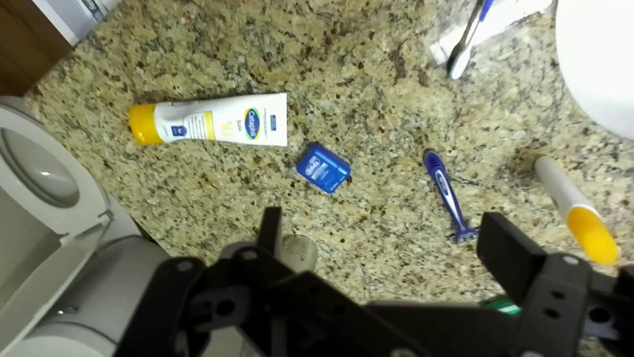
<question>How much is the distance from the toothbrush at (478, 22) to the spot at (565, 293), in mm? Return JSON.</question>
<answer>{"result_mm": 279}</answer>
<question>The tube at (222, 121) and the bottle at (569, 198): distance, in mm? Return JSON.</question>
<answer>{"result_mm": 324}</answer>
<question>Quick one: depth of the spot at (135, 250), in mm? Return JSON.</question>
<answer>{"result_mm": 1155}</answer>
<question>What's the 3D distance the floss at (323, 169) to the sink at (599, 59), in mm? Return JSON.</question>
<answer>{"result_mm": 266}</answer>
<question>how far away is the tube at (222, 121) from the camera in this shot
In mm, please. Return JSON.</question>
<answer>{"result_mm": 375}</answer>
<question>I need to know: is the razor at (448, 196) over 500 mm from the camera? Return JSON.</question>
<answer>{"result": false}</answer>
